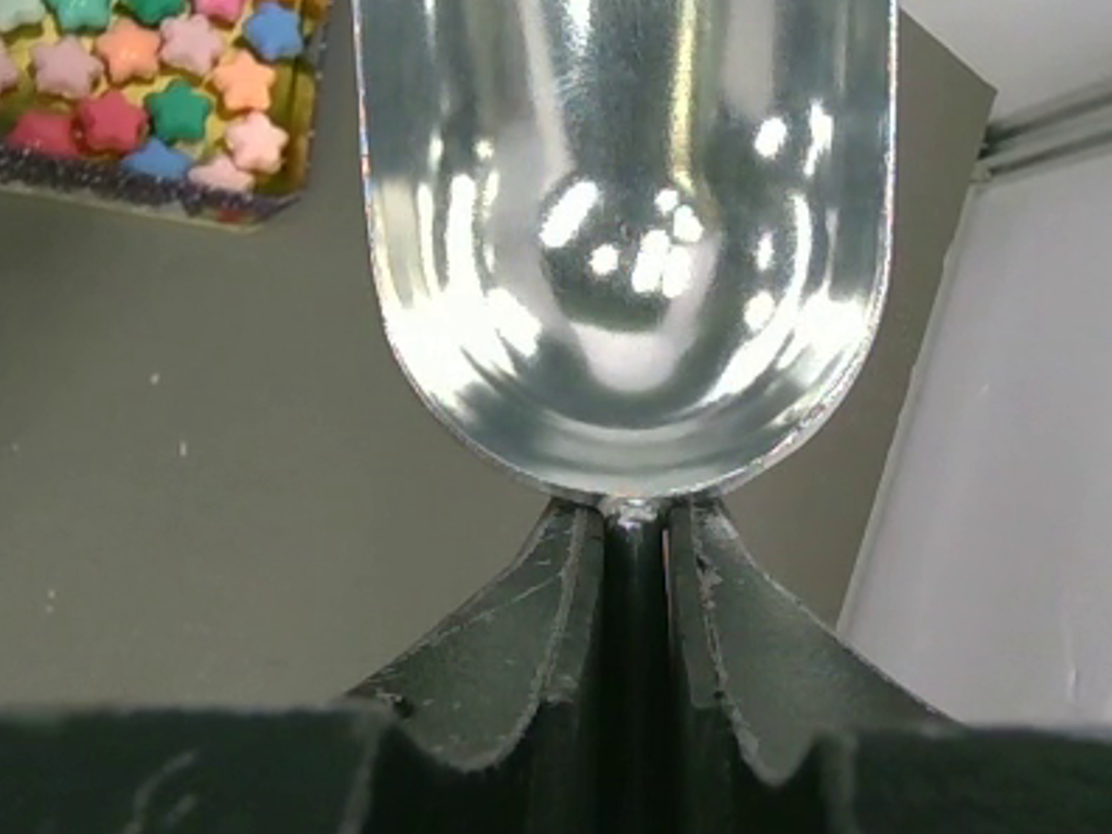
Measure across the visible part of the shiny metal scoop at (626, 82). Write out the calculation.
Actual size ≈ 6.3 cm
Endpoints: (360, 82), (891, 82)
Apparent size = 891 − 360 = 531 px
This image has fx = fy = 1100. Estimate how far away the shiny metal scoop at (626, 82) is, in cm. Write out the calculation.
Distance from the camera = focal length × actual size / apparent size = 1100 × 6.3 / 531 = 13.1 cm
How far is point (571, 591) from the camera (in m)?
0.101
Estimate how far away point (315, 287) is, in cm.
45.1
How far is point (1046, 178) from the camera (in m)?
0.673
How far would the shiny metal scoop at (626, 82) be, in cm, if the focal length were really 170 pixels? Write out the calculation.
Distance from the camera = focal length × actual size / apparent size = 170 × 6.3 / 531 = 2.0 cm
